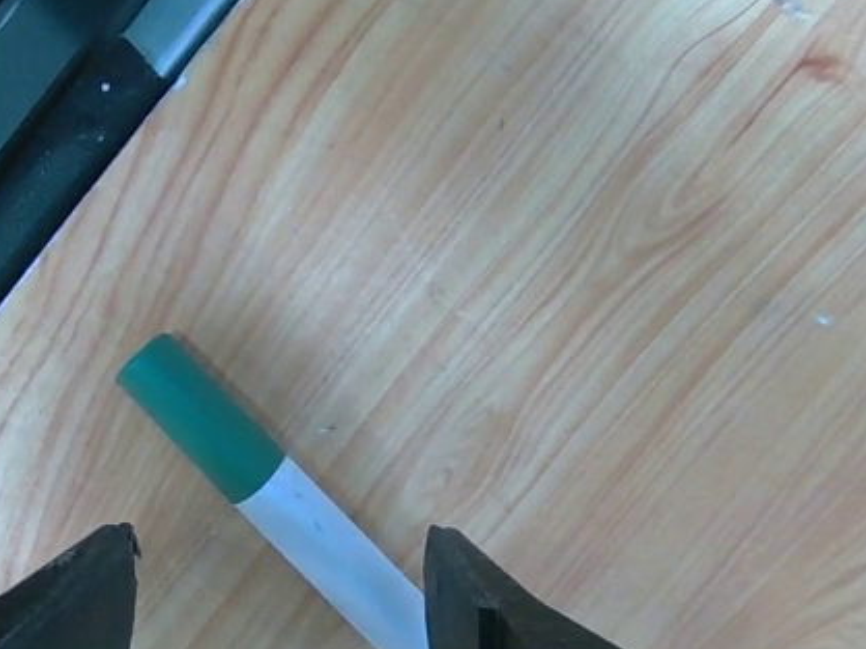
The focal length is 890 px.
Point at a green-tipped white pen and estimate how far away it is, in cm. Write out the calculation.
Location: (208, 424)
Endpoints: (270, 543), (323, 492)
Span in pixels = sqrt((323 - 270)**2 + (543 - 492)**2) = 74 px
Actual span ~ 1.3 cm
Depth = focal length * actual span / span in pixels = 890 * 1.3 / 74 = 15.6 cm
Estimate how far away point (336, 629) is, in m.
0.165
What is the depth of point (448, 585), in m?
0.121
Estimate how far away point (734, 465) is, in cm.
16.9
